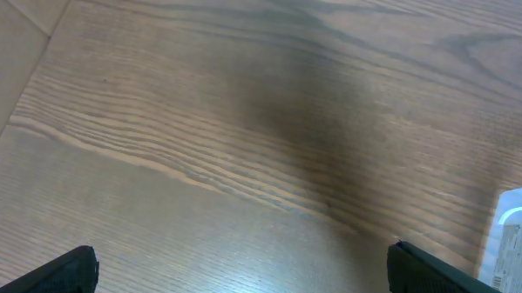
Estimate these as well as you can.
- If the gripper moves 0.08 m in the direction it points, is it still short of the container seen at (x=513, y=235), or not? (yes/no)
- Yes
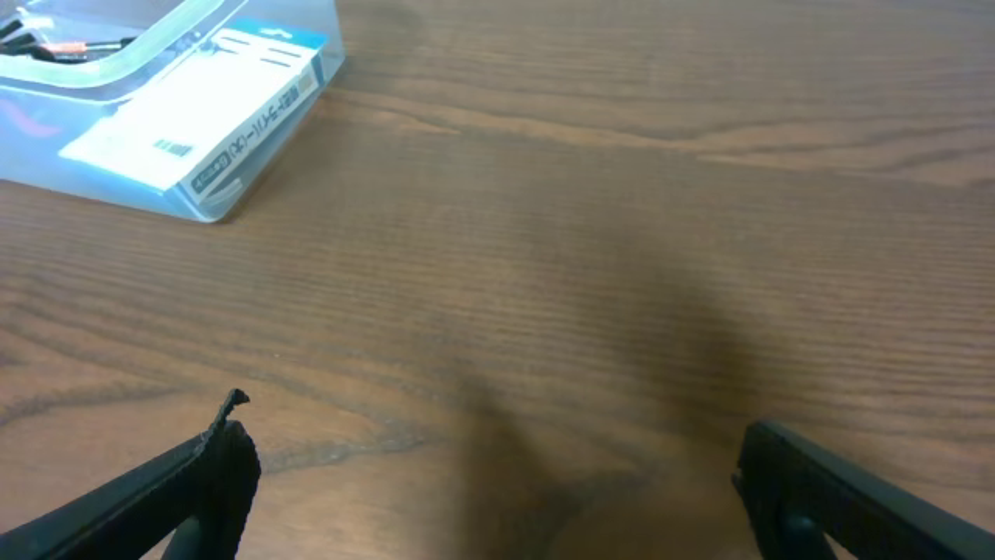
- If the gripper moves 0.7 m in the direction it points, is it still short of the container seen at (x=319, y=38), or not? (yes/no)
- No
